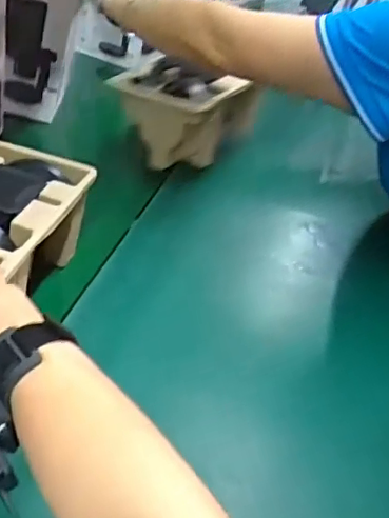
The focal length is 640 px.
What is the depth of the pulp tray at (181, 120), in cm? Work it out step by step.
Opposite edges: (105, 84), (255, 84)
Actual size ≈ 21.4 cm
Apparent size = 255 - 105 = 150 px
Distance from the camera = focal length · actual size / apparent size = 640 · 21.4 / 150 = 91.3 cm
